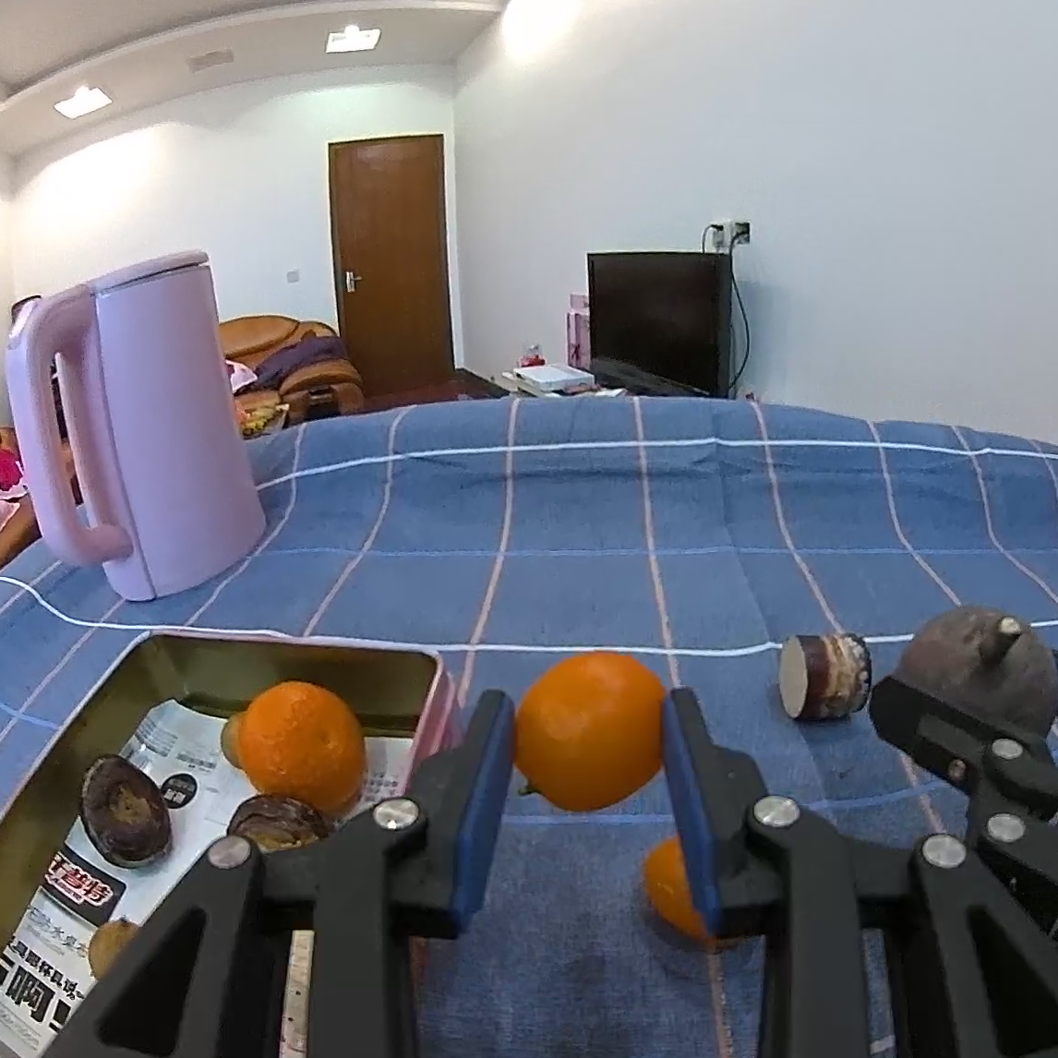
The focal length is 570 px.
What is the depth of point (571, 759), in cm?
11.2
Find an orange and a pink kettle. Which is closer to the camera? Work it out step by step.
Orange: at (590, 716), depth ≈ 11.4 cm
Pink kettle: at (164, 471), depth ≈ 27.4 cm
Depths: 11.4 < 27.4
Closer to the camera: orange
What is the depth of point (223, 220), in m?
2.76
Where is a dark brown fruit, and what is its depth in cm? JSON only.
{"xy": [979, 658], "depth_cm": 11.0}
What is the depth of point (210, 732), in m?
0.20
